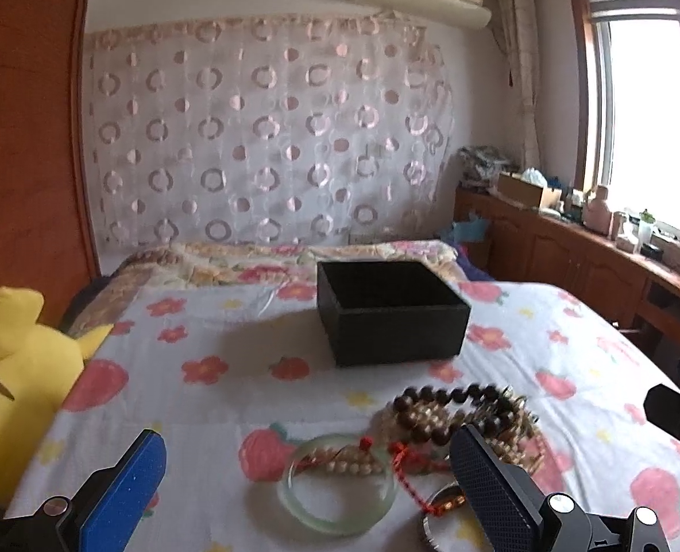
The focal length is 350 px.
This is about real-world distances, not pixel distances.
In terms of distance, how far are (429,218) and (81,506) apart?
7.935 feet

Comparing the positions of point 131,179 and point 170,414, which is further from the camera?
point 131,179

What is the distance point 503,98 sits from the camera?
2148 mm

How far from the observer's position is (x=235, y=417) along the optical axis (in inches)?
9.48

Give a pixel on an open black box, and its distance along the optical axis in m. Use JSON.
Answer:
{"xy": [390, 311], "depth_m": 0.294}

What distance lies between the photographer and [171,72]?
1.67 m

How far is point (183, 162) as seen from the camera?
188.5 centimetres

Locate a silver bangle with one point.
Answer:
(453, 538)

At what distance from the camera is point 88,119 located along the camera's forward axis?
1.60 metres

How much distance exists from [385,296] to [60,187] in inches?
42.89

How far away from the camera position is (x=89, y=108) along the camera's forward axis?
1.58 metres

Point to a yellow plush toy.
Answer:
(5, 395)

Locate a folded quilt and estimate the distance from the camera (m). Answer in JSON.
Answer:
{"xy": [286, 263], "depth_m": 1.348}

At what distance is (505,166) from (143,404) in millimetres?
2386

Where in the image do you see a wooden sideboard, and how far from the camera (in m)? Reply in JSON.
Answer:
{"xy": [597, 251], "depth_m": 1.238}

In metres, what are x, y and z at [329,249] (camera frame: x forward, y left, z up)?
(1.498, 0.044, 0.111)

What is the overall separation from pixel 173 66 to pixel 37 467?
7.160 feet

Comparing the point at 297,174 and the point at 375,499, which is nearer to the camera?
the point at 375,499

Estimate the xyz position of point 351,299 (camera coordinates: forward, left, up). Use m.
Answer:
(0.412, -0.014, -0.028)

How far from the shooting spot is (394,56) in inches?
75.49

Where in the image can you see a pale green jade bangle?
(336, 486)

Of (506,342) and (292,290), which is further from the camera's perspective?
(292,290)

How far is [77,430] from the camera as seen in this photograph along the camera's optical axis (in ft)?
0.66
